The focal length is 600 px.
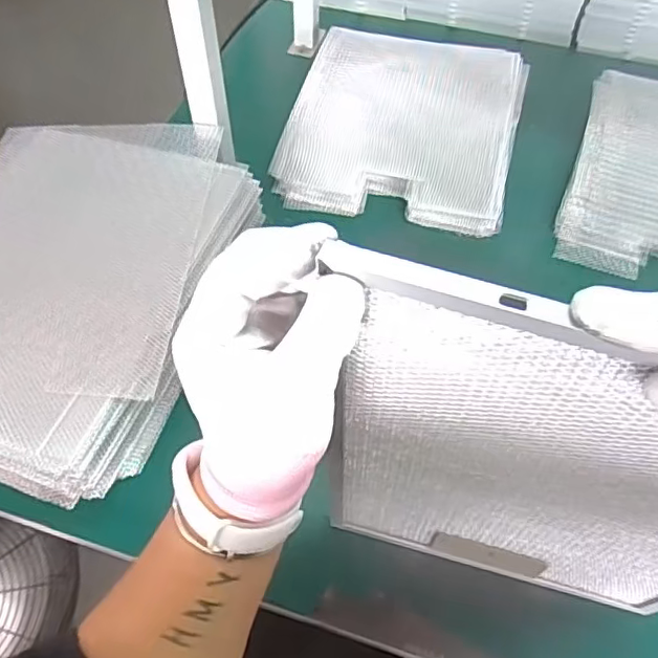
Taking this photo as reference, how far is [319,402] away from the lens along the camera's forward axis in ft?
0.844

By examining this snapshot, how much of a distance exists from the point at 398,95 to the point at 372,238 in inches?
8.60

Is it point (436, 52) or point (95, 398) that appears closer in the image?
point (95, 398)

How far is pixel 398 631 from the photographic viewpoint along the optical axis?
47.0 centimetres

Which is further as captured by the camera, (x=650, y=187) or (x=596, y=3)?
(x=596, y=3)

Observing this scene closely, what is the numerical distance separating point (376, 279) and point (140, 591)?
0.222 metres

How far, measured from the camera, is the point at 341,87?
78.8 centimetres

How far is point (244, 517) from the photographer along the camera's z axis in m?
0.284

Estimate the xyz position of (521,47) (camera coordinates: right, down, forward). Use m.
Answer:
(0.292, -0.427, 0.917)

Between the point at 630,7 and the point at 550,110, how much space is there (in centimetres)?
18.4

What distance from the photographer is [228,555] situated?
0.297 meters

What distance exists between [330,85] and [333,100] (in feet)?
0.095

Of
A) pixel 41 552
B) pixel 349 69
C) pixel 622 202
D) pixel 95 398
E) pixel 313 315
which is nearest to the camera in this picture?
pixel 313 315

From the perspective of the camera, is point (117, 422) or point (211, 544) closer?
point (211, 544)

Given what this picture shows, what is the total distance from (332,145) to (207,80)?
0.176 meters

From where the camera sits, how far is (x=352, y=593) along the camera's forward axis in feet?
1.574

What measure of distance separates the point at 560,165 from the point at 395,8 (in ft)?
1.275

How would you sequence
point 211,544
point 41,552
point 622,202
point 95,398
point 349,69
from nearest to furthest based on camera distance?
point 211,544 < point 95,398 < point 622,202 < point 349,69 < point 41,552

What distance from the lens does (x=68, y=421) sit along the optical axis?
0.458 metres

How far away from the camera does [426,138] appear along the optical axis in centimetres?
74.8

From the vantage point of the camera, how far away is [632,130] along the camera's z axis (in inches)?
28.97

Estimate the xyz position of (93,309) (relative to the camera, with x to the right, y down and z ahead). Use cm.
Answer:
(-20.3, -1.7, 52.2)

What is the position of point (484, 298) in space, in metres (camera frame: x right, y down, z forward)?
(0.057, -0.011, 0.221)
